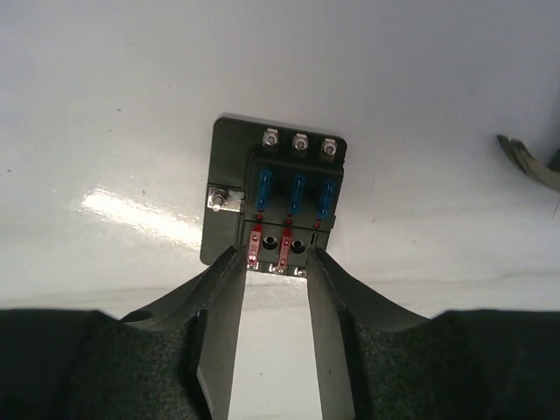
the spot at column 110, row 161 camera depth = 18.4cm
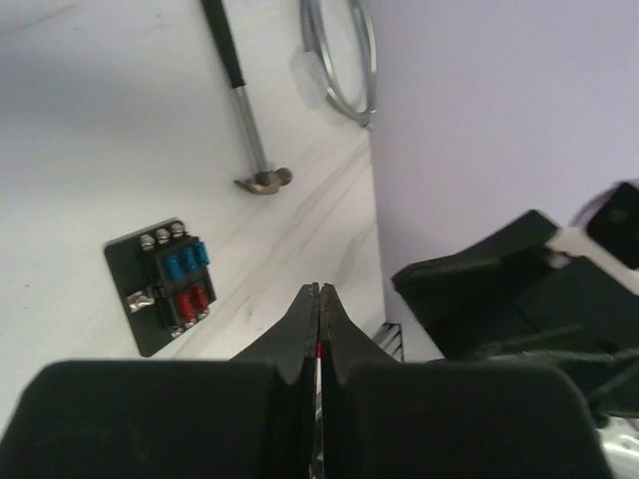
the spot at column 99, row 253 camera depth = 25.5cm
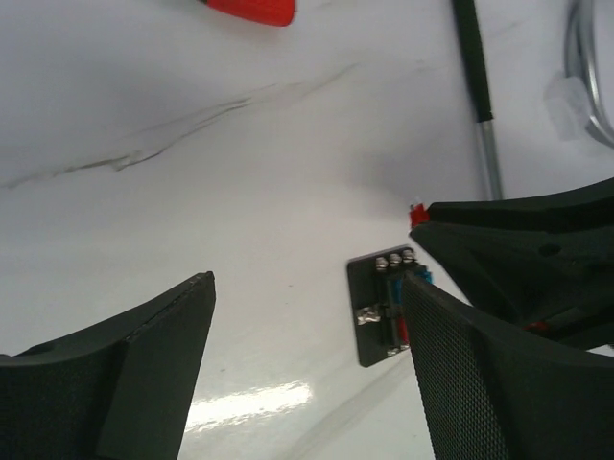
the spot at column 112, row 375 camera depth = 7.6cm
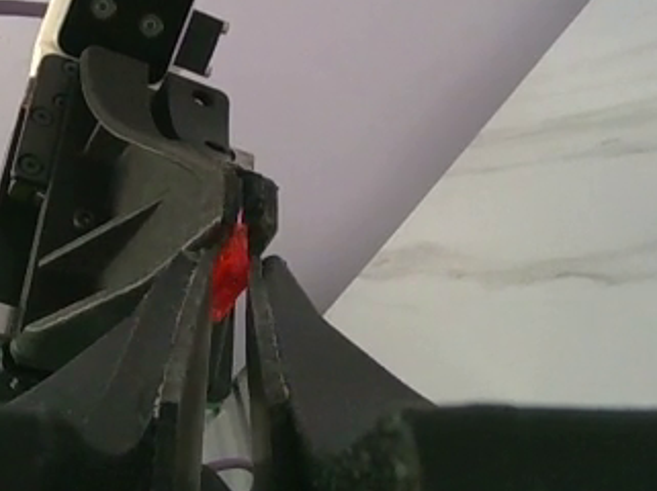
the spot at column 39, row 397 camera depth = 8.0cm
